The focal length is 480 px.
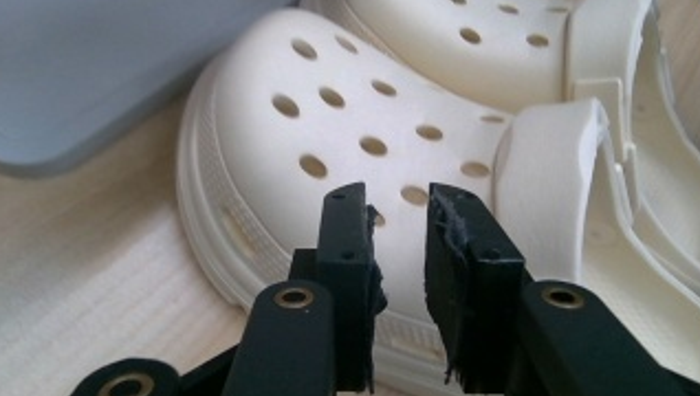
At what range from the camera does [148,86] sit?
0.203 m

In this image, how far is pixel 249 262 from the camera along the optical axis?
16.5 cm

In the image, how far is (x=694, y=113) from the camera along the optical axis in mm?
368

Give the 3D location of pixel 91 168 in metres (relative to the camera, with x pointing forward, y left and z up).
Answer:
(0.190, 0.103, 0.012)

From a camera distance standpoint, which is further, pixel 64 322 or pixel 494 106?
pixel 494 106

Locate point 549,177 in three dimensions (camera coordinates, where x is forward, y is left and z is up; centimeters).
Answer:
(12.6, -5.2, 0.5)

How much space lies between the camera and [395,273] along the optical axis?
13.9 cm

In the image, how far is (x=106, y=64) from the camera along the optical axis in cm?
20.1

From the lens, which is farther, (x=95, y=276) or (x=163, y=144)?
(x=163, y=144)

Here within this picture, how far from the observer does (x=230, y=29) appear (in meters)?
0.229

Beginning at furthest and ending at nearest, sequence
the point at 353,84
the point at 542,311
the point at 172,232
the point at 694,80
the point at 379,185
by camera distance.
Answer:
the point at 694,80 > the point at 172,232 > the point at 353,84 > the point at 379,185 > the point at 542,311

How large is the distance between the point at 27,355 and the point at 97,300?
0.088 feet

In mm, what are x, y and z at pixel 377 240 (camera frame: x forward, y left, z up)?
(140, -8, -13)

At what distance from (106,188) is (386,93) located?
116 millimetres

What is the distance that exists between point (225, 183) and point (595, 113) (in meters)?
0.119

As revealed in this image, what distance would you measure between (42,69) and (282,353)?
7.30 inches

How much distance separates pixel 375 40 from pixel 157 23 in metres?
0.100

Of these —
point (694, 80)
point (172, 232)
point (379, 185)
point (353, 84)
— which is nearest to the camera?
point (379, 185)

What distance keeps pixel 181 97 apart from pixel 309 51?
7.7 cm

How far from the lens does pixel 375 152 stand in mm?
164

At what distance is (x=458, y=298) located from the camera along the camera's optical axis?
0.081 m

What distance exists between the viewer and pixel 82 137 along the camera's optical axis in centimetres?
18.3

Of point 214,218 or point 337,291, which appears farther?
point 214,218
